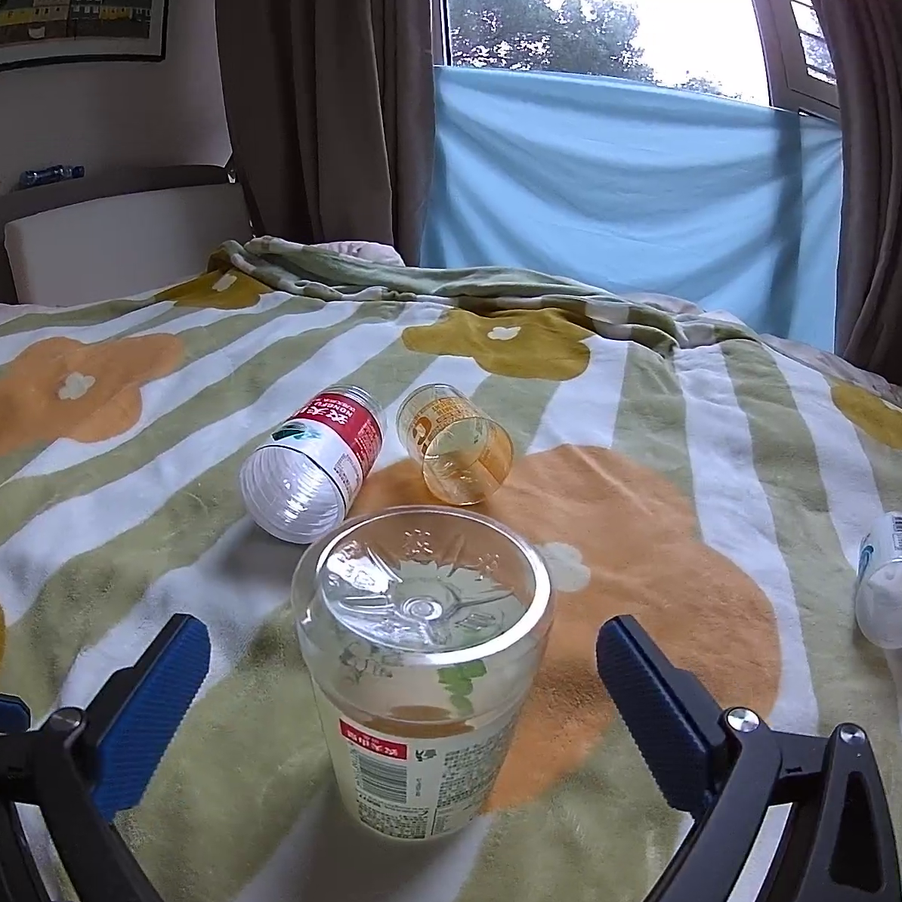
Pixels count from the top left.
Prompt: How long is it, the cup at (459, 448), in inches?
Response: I'd put the cup at (459, 448) at 3.4 in.

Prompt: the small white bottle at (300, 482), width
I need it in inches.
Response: Probably around 2.3 in.

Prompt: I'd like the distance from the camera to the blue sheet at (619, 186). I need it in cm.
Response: About 80.9 cm.

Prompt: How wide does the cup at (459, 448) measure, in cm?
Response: Close to 5.5 cm.

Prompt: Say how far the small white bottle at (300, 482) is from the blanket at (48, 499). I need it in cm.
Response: Just about 22.3 cm.

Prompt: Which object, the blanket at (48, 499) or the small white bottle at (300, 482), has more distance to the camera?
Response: The blanket is deeper.

